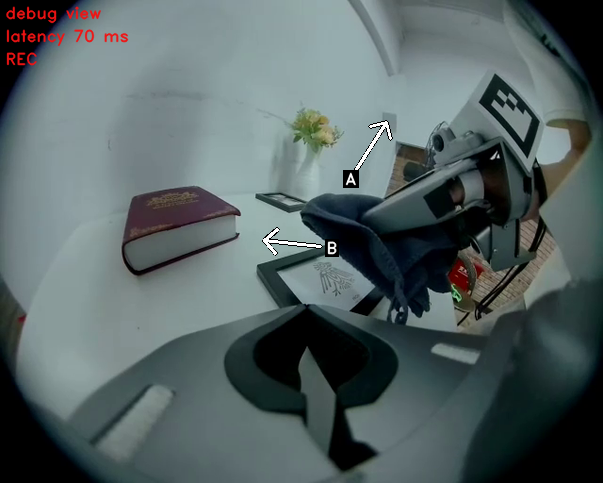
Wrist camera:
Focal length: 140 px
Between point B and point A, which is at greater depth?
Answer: point A
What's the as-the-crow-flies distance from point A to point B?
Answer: around 1.814 meters
